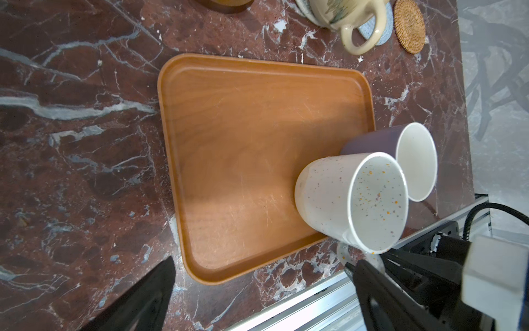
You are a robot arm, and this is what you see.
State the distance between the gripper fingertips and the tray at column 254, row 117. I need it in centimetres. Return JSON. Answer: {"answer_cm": 16.9}
